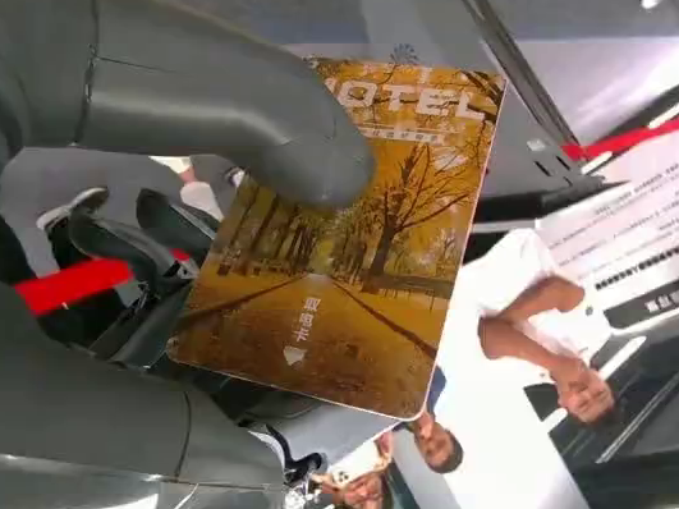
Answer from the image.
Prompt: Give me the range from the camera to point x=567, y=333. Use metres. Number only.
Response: 2.05

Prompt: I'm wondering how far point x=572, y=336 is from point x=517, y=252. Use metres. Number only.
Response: 0.40

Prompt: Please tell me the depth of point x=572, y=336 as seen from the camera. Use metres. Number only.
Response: 2.05

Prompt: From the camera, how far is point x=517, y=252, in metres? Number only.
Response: 1.99

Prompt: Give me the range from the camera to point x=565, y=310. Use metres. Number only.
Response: 2.01

